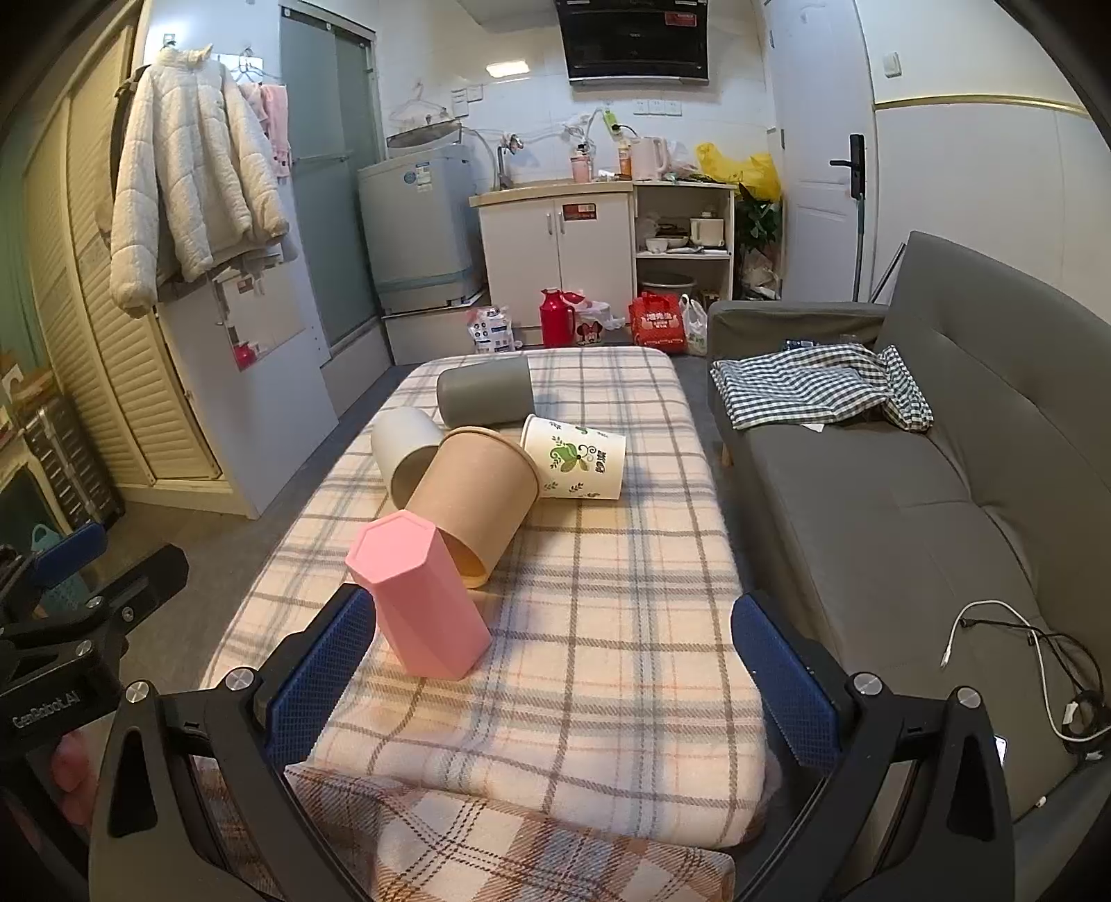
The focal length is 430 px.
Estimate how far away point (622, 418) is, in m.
0.468
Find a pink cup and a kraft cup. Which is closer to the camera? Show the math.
Pink cup: pixel (399, 558), depth ~ 19.9 cm
Kraft cup: pixel (480, 486), depth ~ 28.1 cm
Compare the depths: 19.9 < 28.1
Closer: pink cup
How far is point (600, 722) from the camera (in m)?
0.209
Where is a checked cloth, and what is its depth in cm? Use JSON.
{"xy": [827, 383], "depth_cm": 81.3}
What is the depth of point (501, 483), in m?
0.291
